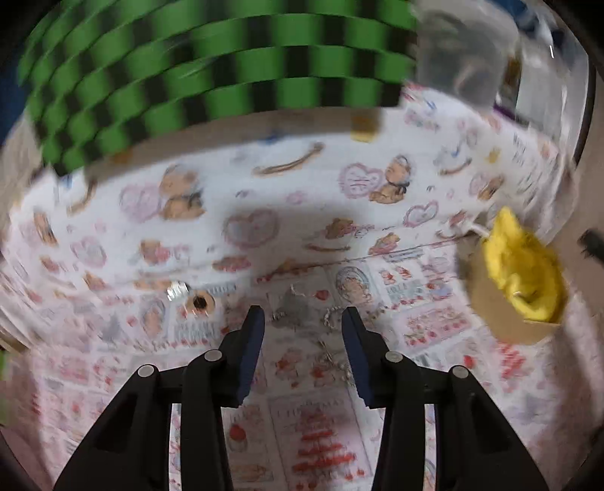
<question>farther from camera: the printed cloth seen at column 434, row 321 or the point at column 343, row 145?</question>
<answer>The printed cloth seen at column 434, row 321</answer>
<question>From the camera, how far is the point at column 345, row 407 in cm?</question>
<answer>12.5cm</answer>
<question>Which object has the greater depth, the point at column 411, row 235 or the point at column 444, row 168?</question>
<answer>The point at column 411, row 235</answer>
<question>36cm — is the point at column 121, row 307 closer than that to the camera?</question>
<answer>Yep</answer>
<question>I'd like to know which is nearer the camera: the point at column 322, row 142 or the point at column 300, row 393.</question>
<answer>The point at column 322, row 142</answer>
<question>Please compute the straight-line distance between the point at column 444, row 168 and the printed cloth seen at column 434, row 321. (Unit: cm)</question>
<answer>12.0cm</answer>
